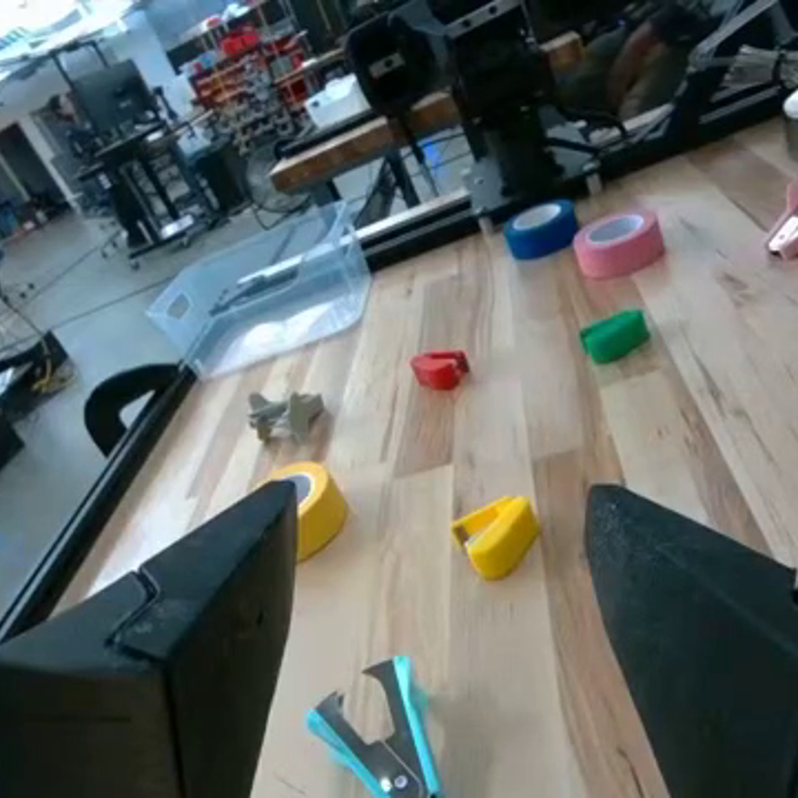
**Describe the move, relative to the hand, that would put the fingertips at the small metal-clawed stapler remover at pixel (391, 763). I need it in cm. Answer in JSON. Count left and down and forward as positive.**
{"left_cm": 0.8, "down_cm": 15.0, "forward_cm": 9.8}

